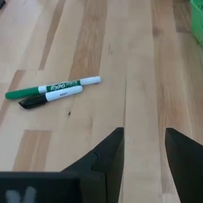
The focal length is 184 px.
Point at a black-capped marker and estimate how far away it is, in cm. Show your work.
Location: (50, 96)
Edge pixels: (21, 105), (82, 89)
Apparent span = sqrt((82 - 21)**2 + (105 - 89)**2) = 63 px
True span ~ 8.4 cm
Depth = focal length * true span / apparent span = 184 * 8.4 / 63 = 24.5 cm
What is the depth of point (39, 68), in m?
0.288
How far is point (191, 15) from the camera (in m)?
0.299
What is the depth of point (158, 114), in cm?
24.6
